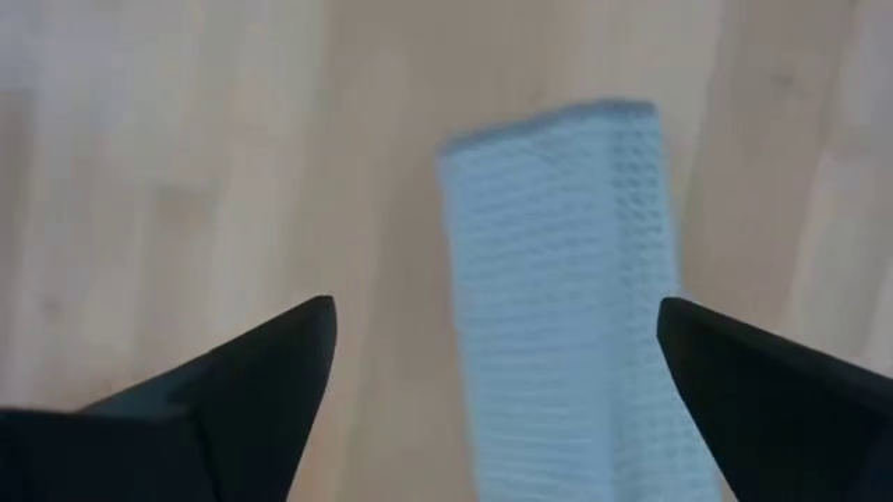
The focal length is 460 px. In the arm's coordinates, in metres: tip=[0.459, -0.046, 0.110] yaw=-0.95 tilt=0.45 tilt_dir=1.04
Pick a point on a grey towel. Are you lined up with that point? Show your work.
Grey towel: pixel (572, 292)
Where the gripper would land: (510, 305)
Offset right in the image ≈ 0.027 m
Offset up in the image ≈ 0.007 m
Image right, in the arm's axes = (cos(yaw), sin(yaw)) = (cos(-0.95), sin(-0.95)) = (0.582, -0.813)
Image up, in the arm's axes = (-sin(yaw), cos(yaw)) = (0.813, 0.582)
Move = offset right · image right + offset up · image up = 0.027 · (0.582, -0.813) + 0.007 · (0.813, 0.582) = (0.021, -0.018) m
Target = tip + move = (0.459, -0.046) + (0.021, -0.018) = (0.480, -0.064) m
Length of the move = √(0.021² + (-0.018)²) = 0.028 m
Lined up (within 0.02 m)? 0.028 ≥ 0.02, so no
